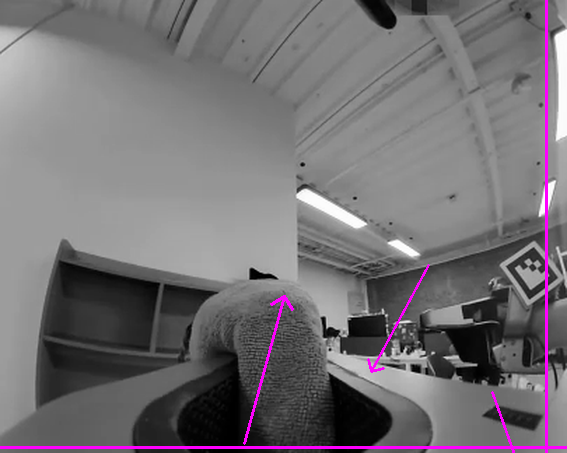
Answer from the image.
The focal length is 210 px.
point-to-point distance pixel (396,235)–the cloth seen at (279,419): 4.545 meters.
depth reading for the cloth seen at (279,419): 0.070 meters.
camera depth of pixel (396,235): 3.989 meters.
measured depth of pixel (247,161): 1.180 meters.
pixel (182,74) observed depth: 1.118 meters.
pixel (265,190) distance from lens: 1.183 meters.
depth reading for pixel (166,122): 0.938 meters.
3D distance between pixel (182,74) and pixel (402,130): 2.020 meters.
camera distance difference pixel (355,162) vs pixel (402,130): 0.458 meters.
